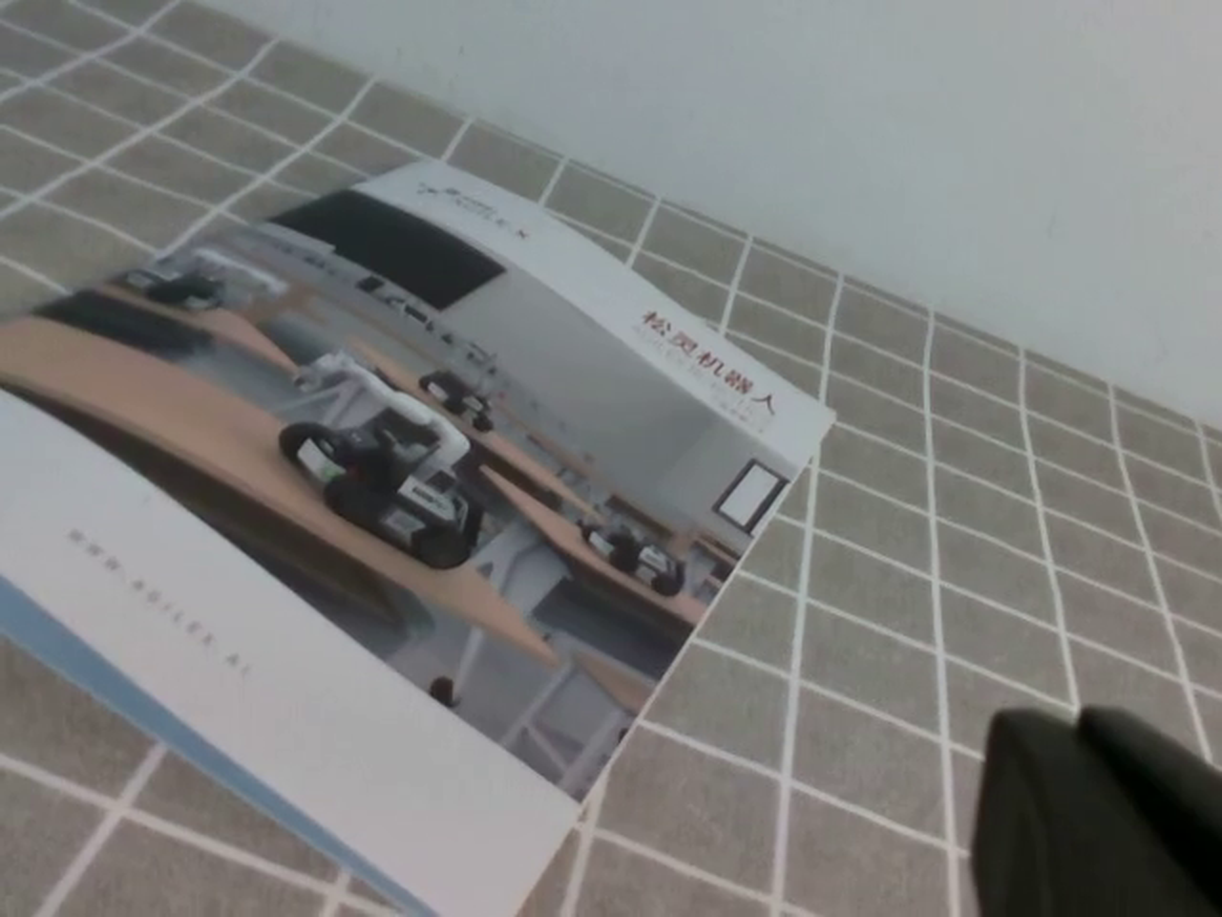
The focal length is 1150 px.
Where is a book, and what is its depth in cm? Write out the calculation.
Location: (384, 491)
Opposite edges: (83, 290), (658, 687)
Size in pixels = √((658 - 83)² + (687 - 290)²) = 699 px
True size ≈ 20.8 cm
Distance from the camera = focal length × true size / size in pixels = 1150 × 20.8 / 699 = 34.2 cm
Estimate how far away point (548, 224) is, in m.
0.482
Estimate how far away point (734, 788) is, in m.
0.301
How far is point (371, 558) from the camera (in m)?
0.306
